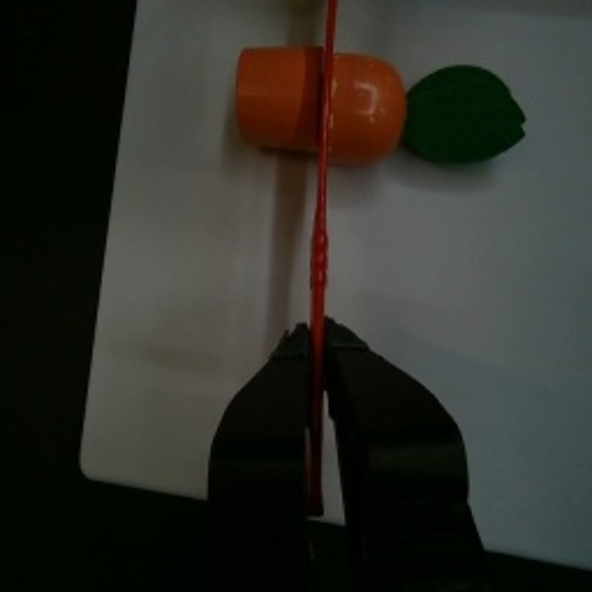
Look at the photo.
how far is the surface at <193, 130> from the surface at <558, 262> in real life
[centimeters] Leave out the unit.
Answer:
19
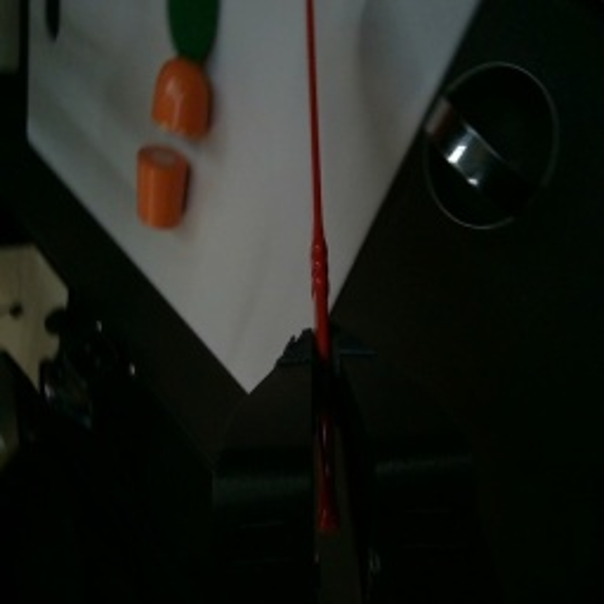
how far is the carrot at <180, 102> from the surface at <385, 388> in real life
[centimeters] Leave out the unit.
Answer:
21
